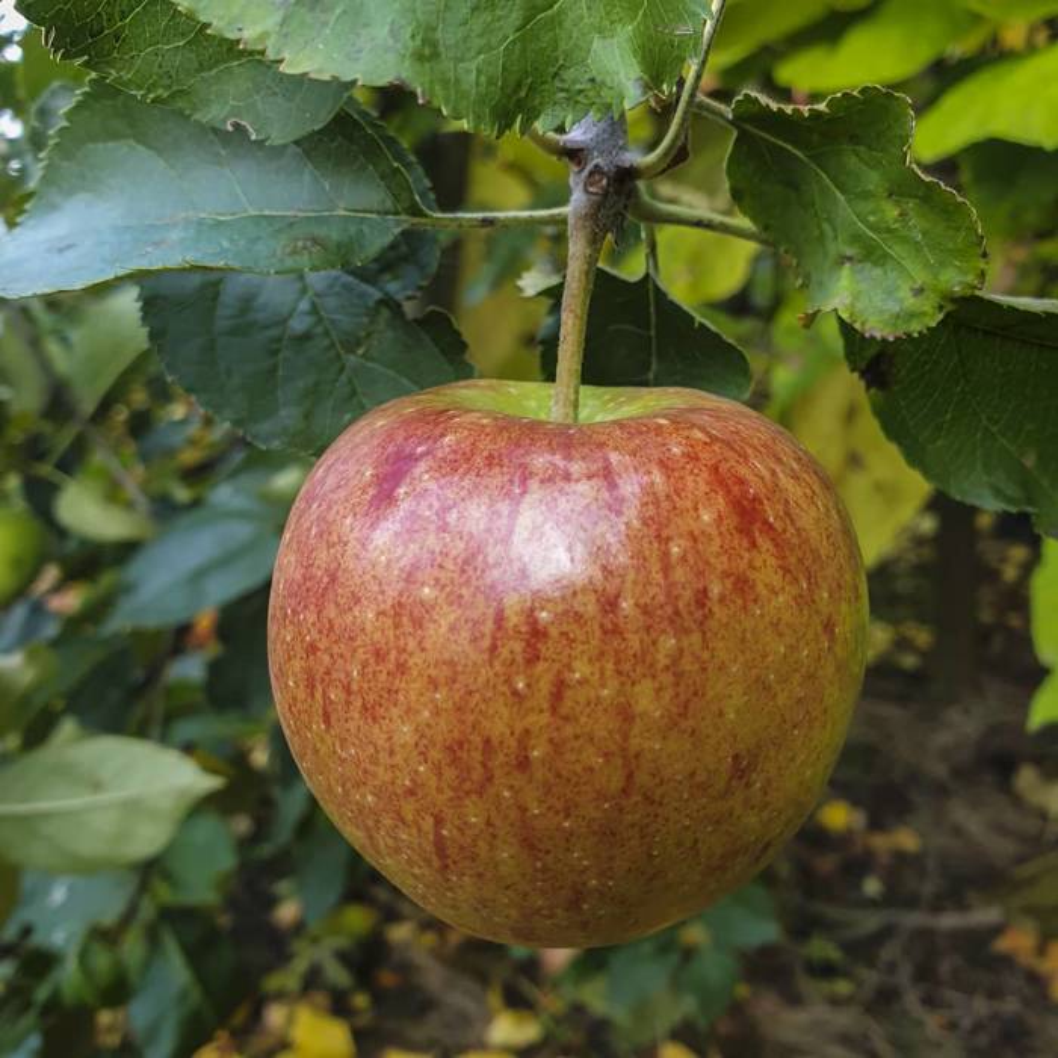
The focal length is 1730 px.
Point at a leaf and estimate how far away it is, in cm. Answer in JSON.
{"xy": [295, 351], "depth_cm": 26.9}
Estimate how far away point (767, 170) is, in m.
0.239
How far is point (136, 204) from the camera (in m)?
0.237
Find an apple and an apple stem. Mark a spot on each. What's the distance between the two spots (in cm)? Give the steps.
Apple: at (564, 653), depth ≈ 20.9 cm
Apple stem: at (588, 241), depth ≈ 22.9 cm
Gap in the image plane ≈ 5.3 cm
Depth gap = 22.9 − 20.9 = 2.0 cm
Distance = √(gap in the image plane² + depth gap²) = √(5.3² + 2.0²) = 5.7 cm
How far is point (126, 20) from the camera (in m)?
0.218
